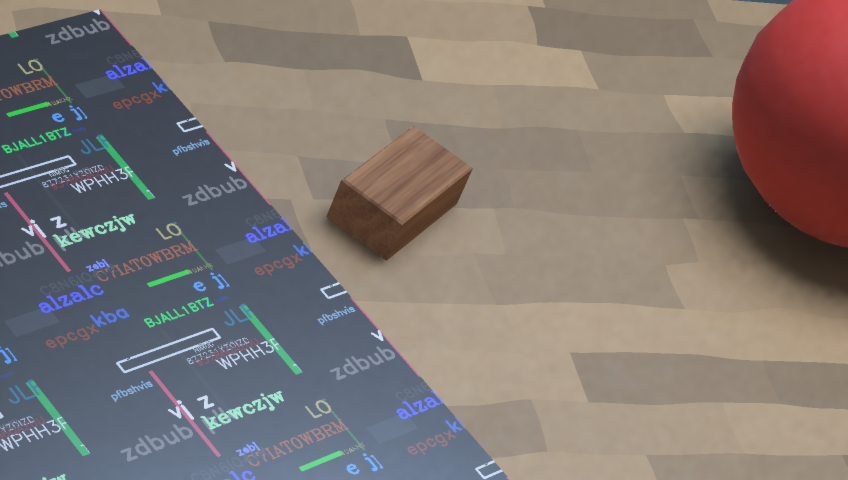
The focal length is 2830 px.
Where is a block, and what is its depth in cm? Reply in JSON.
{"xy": [399, 192], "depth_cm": 77.6}
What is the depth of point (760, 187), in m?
0.826
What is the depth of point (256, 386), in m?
0.687
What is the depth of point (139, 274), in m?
0.702
